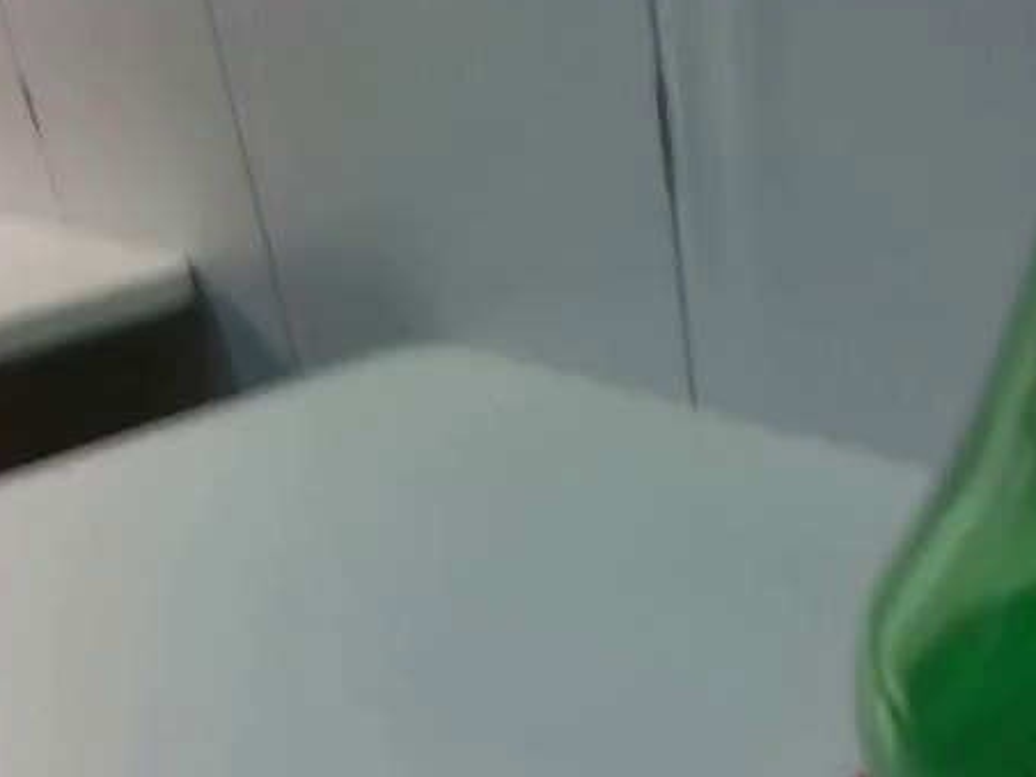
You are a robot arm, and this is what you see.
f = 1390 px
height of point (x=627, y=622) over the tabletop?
It's 0 mm up.
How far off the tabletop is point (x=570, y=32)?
It's 158 mm up.
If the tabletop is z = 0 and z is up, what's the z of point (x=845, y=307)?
Its height is 63 mm.
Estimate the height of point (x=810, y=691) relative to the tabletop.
It's 0 mm up.
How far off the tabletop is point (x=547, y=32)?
It's 158 mm up.
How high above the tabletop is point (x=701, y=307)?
It's 53 mm up.
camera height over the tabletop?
The camera is at 209 mm.
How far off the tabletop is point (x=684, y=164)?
It's 109 mm up.
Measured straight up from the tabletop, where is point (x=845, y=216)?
Its height is 96 mm.
